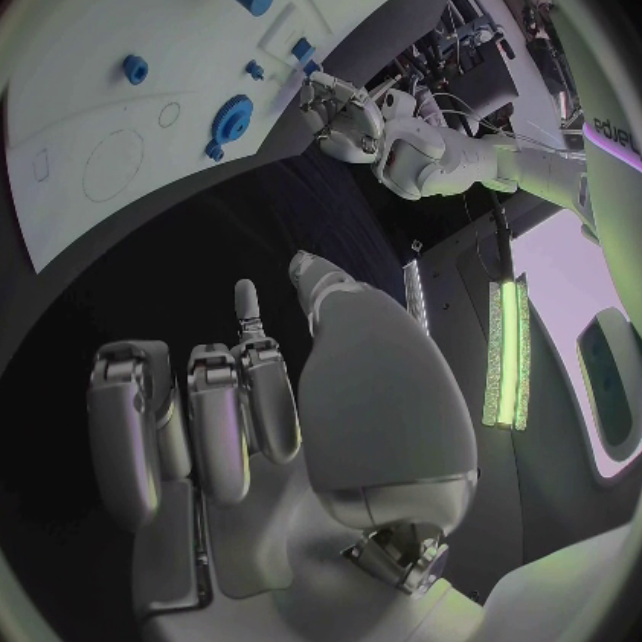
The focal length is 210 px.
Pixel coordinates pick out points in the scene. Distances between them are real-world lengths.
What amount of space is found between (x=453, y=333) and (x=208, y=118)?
2.039 m

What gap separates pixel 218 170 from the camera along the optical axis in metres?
0.317

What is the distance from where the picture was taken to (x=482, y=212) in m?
1.948

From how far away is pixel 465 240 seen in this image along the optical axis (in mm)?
2038

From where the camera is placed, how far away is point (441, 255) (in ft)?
7.302

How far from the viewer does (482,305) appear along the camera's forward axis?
1.569m

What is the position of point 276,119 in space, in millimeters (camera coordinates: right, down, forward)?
(-79, -309, 315)

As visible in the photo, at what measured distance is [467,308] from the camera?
1.682 meters

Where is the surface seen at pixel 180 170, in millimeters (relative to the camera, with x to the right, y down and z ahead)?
(-182, -162, 204)

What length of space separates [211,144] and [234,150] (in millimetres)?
86

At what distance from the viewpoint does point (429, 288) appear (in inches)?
84.33

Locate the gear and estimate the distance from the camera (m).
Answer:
(231,119), 0.194 m

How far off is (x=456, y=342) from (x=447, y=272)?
763 millimetres

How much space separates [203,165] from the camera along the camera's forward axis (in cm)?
24.3
